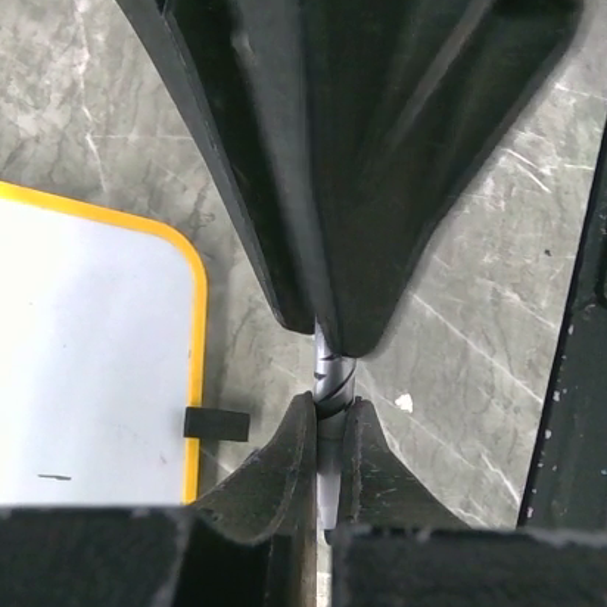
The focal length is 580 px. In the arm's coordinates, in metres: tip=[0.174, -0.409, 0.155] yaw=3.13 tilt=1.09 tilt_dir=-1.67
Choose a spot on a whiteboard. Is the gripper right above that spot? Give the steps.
Whiteboard: at (49, 332)
Spot straight below the gripper: (308, 435)
Gap right in the image ≈ -0.099 m
Gap up in the image ≈ 0.032 m
Image right, in the arm's axes = (cos(yaw), sin(yaw)) = (cos(3.13), sin(3.13)) = (-1.000, 0.012)
Image up, in the arm's axes = (-sin(yaw), cos(yaw)) = (-0.012, -1.000)
Move = gap right × image right + gap up × image up = -0.099 × (-1.000, 0.012) + 0.032 × (-0.012, -1.000) = (0.099, -0.033) m
Target = tip + move = (0.174, -0.409) + (0.099, -0.033) = (0.273, -0.442) m
Distance to move = √(0.099² + (-0.033)²) = 0.104 m
Lined up (within 0.02 m)? 0.104 ≥ 0.02, so no
